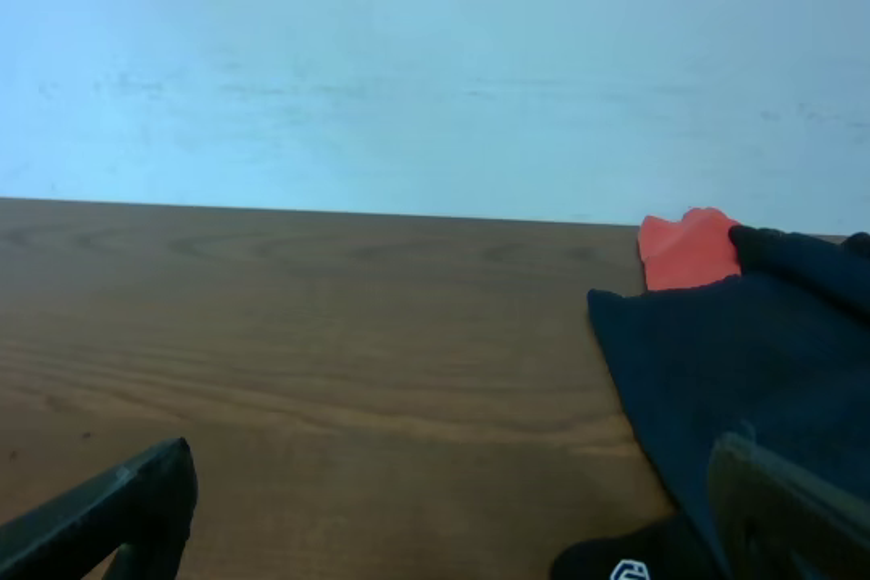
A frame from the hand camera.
**Question:** Check the distance from my fingertips to the navy garment seen at (x=803, y=355). Roughly is fine.
**Answer:** around 333 millimetres

**Question:** Check the distance from my fingertips to the cloth seen at (x=688, y=256). Roughly is fine.
**Answer:** around 427 millimetres

